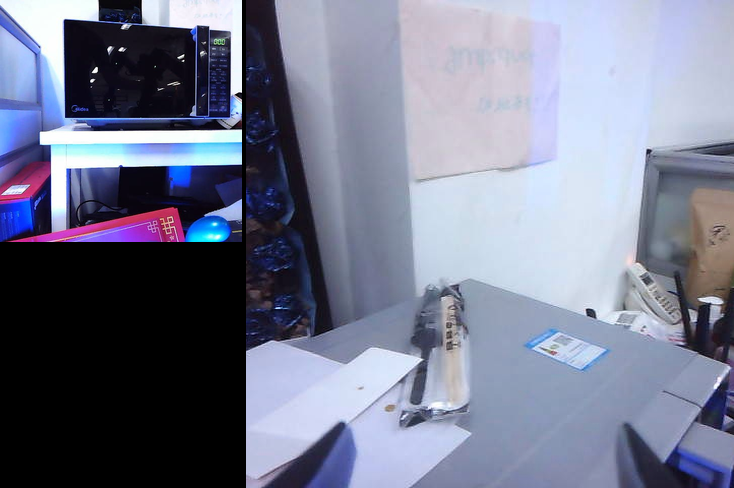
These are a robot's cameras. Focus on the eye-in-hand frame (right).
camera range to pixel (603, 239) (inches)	37.1
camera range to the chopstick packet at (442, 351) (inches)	15.3
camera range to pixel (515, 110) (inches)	27.4
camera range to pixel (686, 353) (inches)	15.8
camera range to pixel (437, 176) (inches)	24.6
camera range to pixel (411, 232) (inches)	24.4
